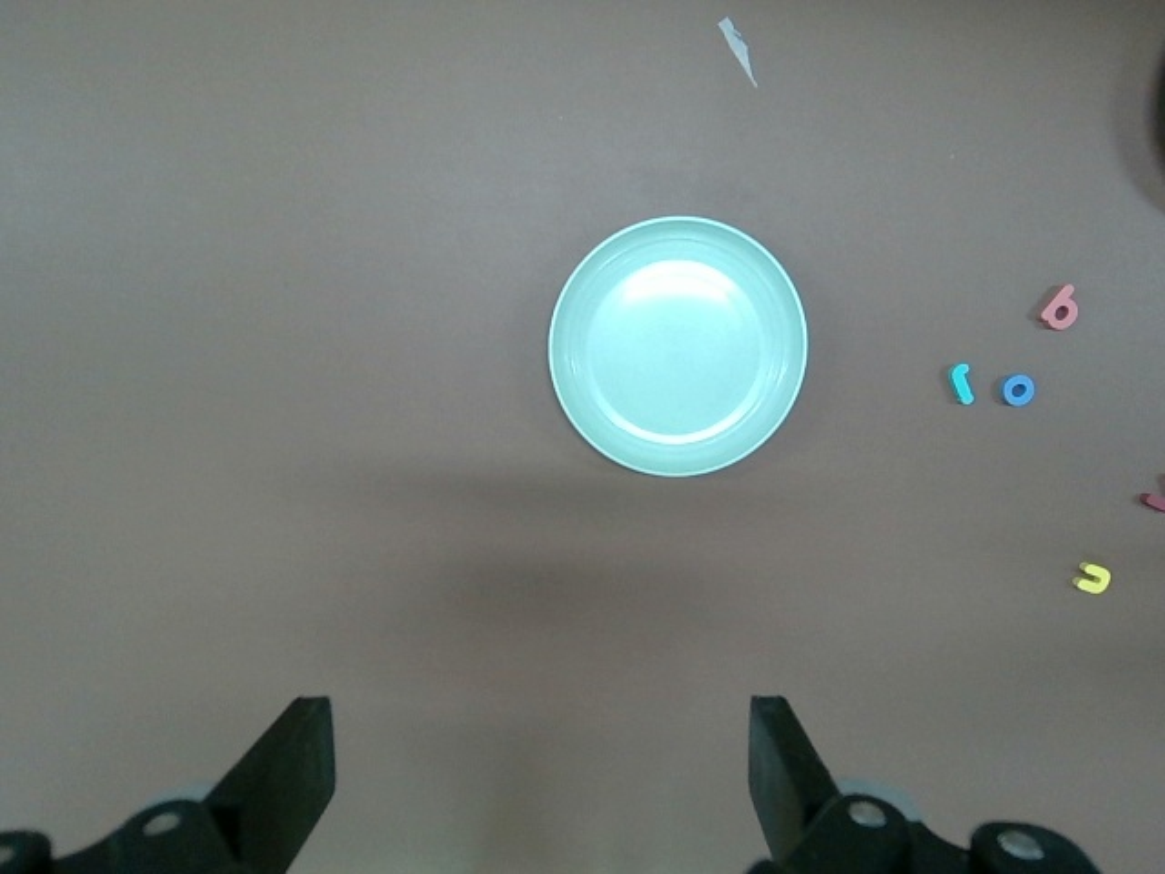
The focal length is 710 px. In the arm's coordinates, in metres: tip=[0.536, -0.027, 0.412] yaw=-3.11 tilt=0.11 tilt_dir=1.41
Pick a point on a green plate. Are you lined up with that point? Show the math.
Green plate: at (678, 326)
Going straight down, the gripper lands at: (585, 424)
Gap right in the image ≈ 0.073 m
Gap up in the image ≈ 0.074 m
Image right, in the arm's axes = (cos(yaw), sin(yaw)) = (cos(-3.11), sin(-3.11)) = (-1.000, -0.032)
Image up, in the arm's axes = (-sin(yaw), cos(yaw)) = (0.032, -1.000)
Move = gap right × image right + gap up × image up = 0.073 × (-1.000, -0.032) + 0.074 × (0.032, -1.000) = (-0.071, -0.076) m
Target = tip + move = (0.536, -0.027) + (-0.071, -0.076) = (0.465, -0.103) m
Length of the move = √((-0.071)² + (-0.076)²) = 0.104 m
Lined up (within 0.02 m)? 0.104 ≥ 0.02, so no
